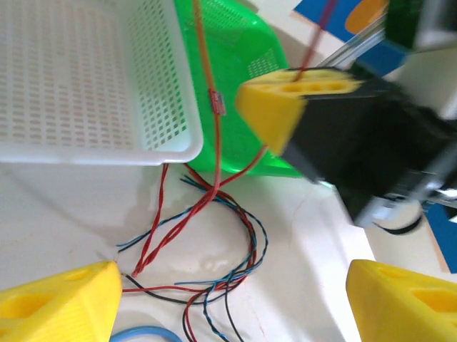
In the tool frame, the white basket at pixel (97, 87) is offset from the fingertips by 191 millimetres left, 7 millimetres up and 339 millimetres forward.
